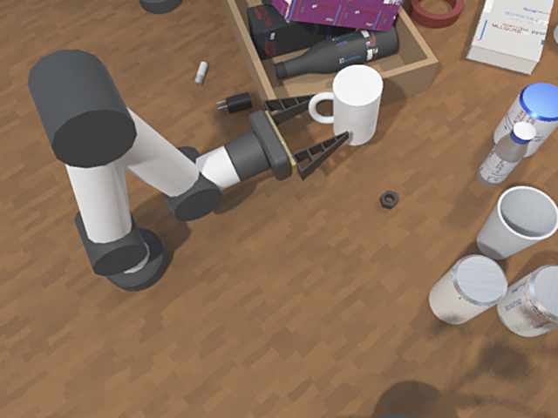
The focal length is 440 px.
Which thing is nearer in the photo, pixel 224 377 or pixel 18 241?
pixel 224 377

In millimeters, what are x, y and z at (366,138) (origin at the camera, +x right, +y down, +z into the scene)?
(135, -108, 675)

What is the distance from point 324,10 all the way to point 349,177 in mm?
279

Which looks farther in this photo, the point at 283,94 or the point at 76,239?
the point at 283,94

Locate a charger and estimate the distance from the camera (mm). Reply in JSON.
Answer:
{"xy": [236, 103], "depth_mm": 802}

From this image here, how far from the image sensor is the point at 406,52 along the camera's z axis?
0.828m

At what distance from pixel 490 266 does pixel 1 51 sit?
1016 mm

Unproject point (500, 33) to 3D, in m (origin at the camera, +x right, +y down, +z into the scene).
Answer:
(0.421, -0.333, 0.831)

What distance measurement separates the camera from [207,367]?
63.1 cm

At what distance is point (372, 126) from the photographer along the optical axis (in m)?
0.654

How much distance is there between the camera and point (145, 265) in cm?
66.5

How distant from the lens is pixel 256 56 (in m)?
0.783

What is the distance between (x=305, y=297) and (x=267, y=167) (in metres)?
0.206

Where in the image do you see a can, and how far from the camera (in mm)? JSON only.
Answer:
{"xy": [534, 111], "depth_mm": 659}

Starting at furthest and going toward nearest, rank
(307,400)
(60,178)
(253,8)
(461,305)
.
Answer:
(253,8) → (60,178) → (307,400) → (461,305)

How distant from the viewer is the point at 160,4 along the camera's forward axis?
92.6cm

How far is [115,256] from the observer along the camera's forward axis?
22.53 inches

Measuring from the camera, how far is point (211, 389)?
617 mm

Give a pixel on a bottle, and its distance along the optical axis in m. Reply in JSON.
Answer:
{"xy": [506, 155], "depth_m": 0.650}

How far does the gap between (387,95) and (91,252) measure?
560mm
